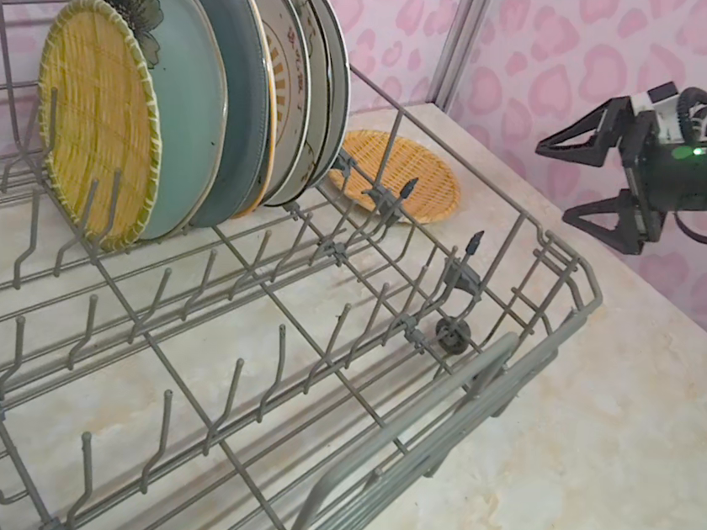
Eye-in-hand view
[INFO] the spot at 115,204 z-depth (inches): 17.0
[INFO] viewer distance to the spot at 148,392 (inches): 17.0
[INFO] the spot at 46,408 z-depth (inches): 15.7
[INFO] measured depth of the spot at 516,522 (inches): 17.3
[INFO] the spot at 244,71 depth estimate (inches): 16.2
[INFO] measured depth of the spot at 481,509 (inches): 17.3
